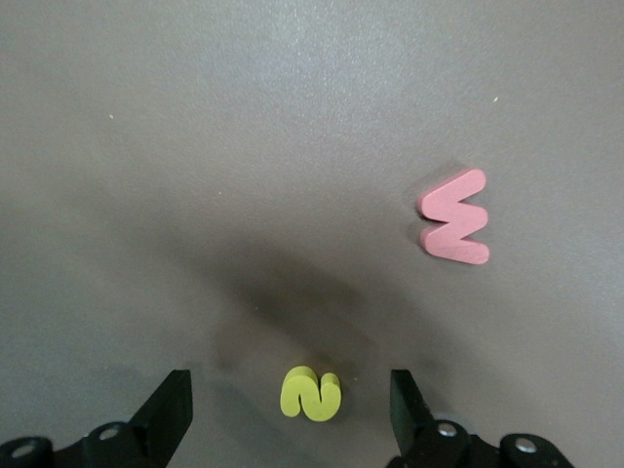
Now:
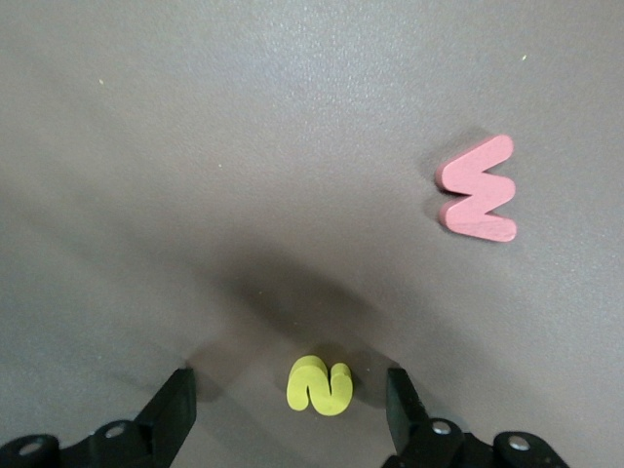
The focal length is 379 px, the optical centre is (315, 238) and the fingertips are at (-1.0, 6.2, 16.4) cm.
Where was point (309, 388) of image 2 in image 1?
[301, 396]
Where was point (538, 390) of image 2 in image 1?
[531, 394]
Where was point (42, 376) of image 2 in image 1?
[38, 377]
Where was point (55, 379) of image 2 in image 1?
[51, 380]
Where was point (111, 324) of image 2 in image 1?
[110, 323]
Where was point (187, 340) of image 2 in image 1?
[185, 341]
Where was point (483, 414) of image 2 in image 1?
[479, 418]
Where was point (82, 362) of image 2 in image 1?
[79, 361]
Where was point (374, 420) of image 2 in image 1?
[362, 426]
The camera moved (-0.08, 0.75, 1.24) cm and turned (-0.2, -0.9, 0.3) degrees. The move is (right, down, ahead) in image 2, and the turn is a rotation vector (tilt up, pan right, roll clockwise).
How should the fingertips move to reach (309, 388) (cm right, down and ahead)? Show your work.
In image 1: (301, 396)
Lens distortion: small
Corrected for the turn = (301, 396) rotated by (0.2, 0.9, -0.3) degrees = (308, 394)
Parallax in y = 394 - 388 = 6 px, too small to triangulate
Depth by eye: about 14.4 cm
Right of the camera = (x - centre x) * depth / focal length = (309 - 315) * 14.4 / 379 = -0.2 cm
Down from the camera = (y - centre y) * depth / focal length = (388 - 238) * 14.4 / 379 = 5.7 cm
Offset = (right, down, depth) - fingertips = (-0.2, 5.7, 14.4) - (-1.0, 6.2, 16.4) = (0.8, -0.5, -2.0) cm
Is that point where the fingertips would close? yes
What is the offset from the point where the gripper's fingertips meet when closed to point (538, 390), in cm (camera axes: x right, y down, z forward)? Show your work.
In image 1: (531, 394)
Lens distortion: small
Corrected for the turn = (531, 394) rotated by (0.2, 0.9, -0.3) degrees = (539, 393)
Parallax in y = 393 - 390 = 3 px, too small to triangulate
Depth by eye: about 14.8 cm
Right of the camera = (x - centre x) * depth / focal length = (538 - 315) * 14.8 / 379 = 8.7 cm
Down from the camera = (y - centre y) * depth / focal length = (390 - 238) * 14.8 / 379 = 5.9 cm
Offset = (right, down, depth) - fingertips = (8.7, 5.9, 14.8) - (-1.0, 6.2, 16.4) = (9.7, -0.3, -1.6) cm
Is that point where the fingertips would close? no
